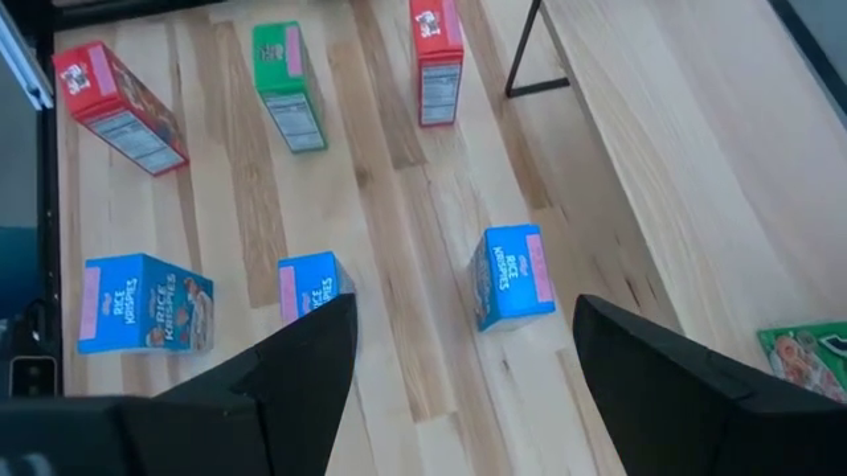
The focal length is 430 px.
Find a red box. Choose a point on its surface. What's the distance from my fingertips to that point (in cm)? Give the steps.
Where the fingertips would meet: pixel (470, 313), depth ~ 10.9 cm
Red box: pixel (437, 32), depth ~ 39.4 cm
Forward = object depth - fingertip depth = 39.4 - 10.9 = 28.5 cm
Right of the fingertips ~ -0.3 cm
Down from the fingertips ~ -21.1 cm
Straight-line distance = sqrt(forward**2 + right**2 + down**2) = sqrt(28.5**2 + (-0.3)**2 + (-21.1)**2) = 35.5 cm
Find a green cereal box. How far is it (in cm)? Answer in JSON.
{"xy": [286, 83], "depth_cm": 37.8}
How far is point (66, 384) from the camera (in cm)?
41.1
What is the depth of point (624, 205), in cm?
32.8
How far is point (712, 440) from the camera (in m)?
0.061
